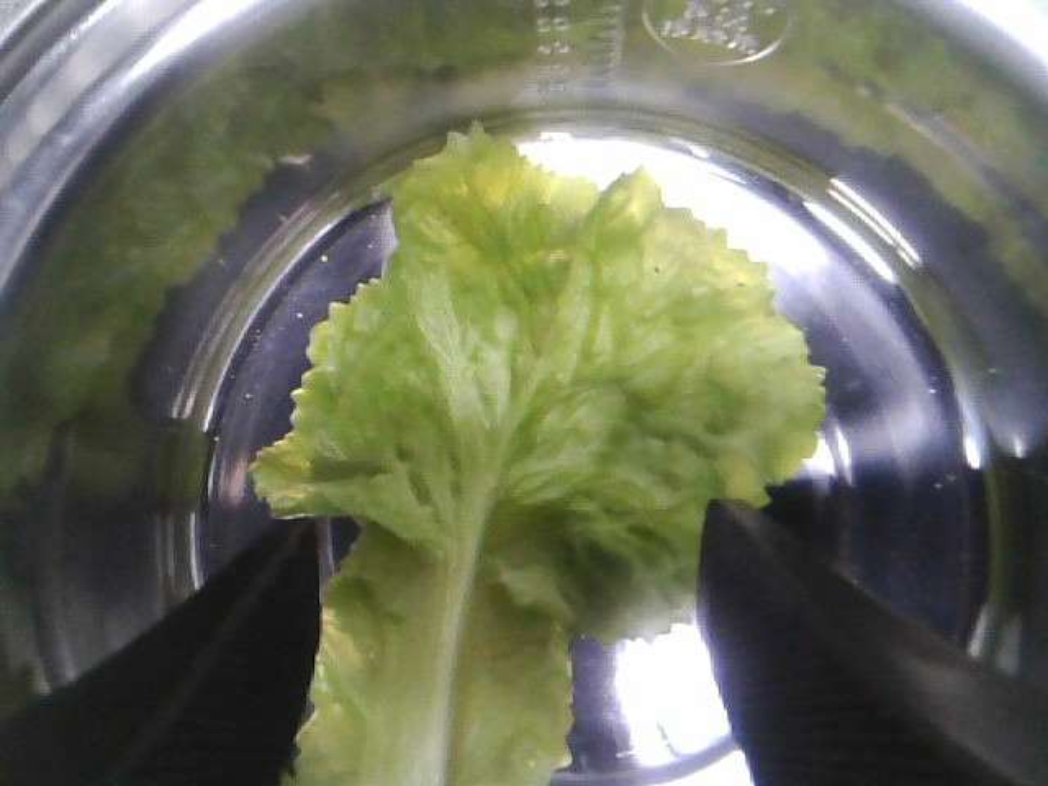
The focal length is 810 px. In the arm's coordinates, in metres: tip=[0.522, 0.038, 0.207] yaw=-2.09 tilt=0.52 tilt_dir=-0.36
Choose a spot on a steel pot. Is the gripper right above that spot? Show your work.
Steel pot: at (983, 246)
Going straight down, the gripper lands at: (510, 553)
Offset right in the picture ≈ 0.078 m
Offset up in the picture ≈ 0.051 m
Picture right, in the arm's axes = (cos(yaw), sin(yaw)) = (cos(-2.09), sin(-2.09)) = (-0.496, -0.868)
Picture up, in the arm's axes = (-sin(yaw), cos(yaw)) = (0.868, -0.496)
Move = offset right · picture right + offset up · picture up = 0.078 · (-0.496, -0.868) + 0.051 · (0.868, -0.496) = (0.006, -0.093) m
Target = tip + move = (0.522, 0.038) + (0.006, -0.093) = (0.528, -0.055) m
Length of the move = √(0.006² + (-0.093)²) = 0.093 m
Lined up (within 0.02 m)? 0.093 ≥ 0.02, so no
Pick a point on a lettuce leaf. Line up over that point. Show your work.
Lettuce leaf: at (541, 377)
Going straight down, the gripper lands at: (510, 553)
Offset right in the picture ≈ 0.005 m
Offset up in the picture ≈ 0.028 m
Picture right, in the arm's axes = (cos(yaw), sin(yaw)) = (cos(-2.09), sin(-2.09)) = (-0.496, -0.868)
Picture up, in the arm's axes = (-sin(yaw), cos(yaw)) = (0.868, -0.496)
Move = offset right · picture right + offset up · picture up = 0.005 · (-0.496, -0.868) + 0.028 · (0.868, -0.496) = (0.022, -0.018) m
Target = tip + move = (0.522, 0.038) + (0.022, -0.018) = (0.544, 0.020) m
Length of the move = √(0.022² + (-0.018)²) = 0.028 m
Lined up before the move (within 0.02 m)? 0.028 ≥ 0.02, so no
